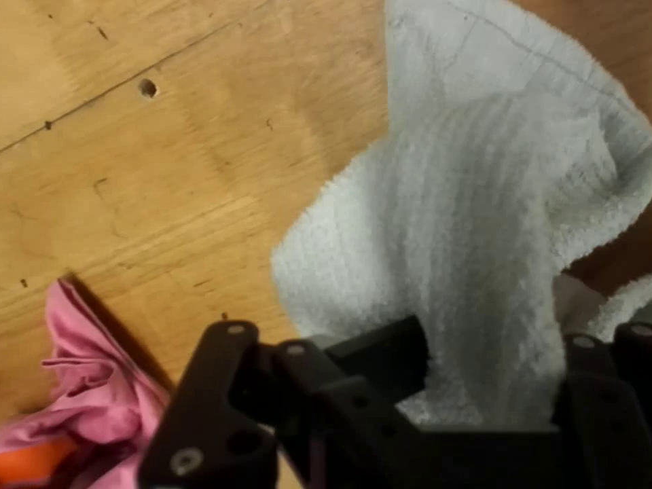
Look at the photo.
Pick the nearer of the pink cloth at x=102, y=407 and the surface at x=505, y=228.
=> surface at x=505, y=228
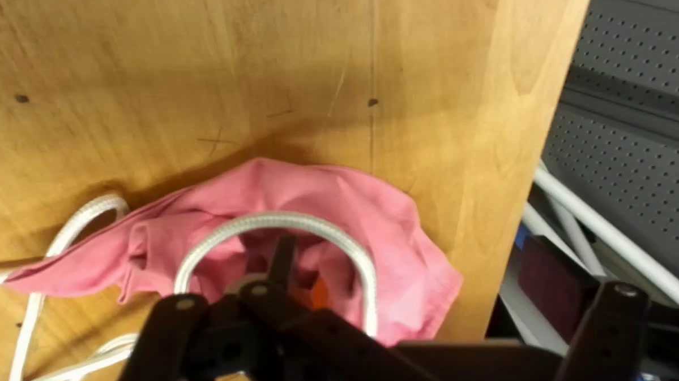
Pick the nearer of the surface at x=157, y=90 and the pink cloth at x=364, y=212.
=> surface at x=157, y=90
